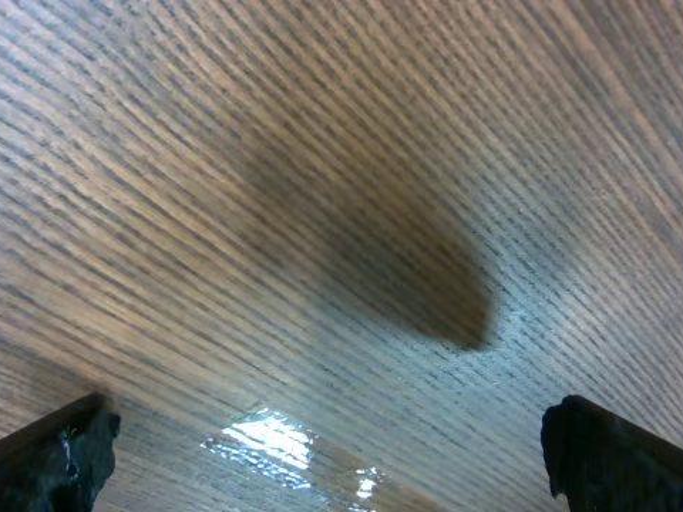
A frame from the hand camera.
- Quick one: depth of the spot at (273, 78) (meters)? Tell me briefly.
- Depth: 0.075 m.
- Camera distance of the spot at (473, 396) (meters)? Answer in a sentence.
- I'd estimate 0.114 m.
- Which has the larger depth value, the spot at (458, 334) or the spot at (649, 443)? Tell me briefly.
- The spot at (458, 334), I'd say.
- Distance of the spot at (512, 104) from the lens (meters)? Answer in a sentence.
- Its depth is about 0.084 m.
